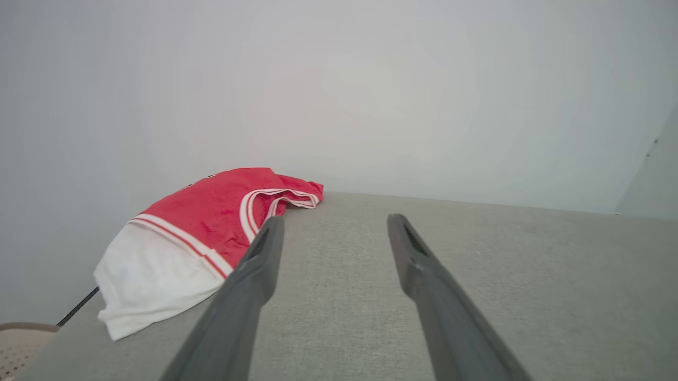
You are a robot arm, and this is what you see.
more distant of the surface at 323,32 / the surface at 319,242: surface at 323,32
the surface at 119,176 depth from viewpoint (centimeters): 67
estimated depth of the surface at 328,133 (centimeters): 62
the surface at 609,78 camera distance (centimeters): 55
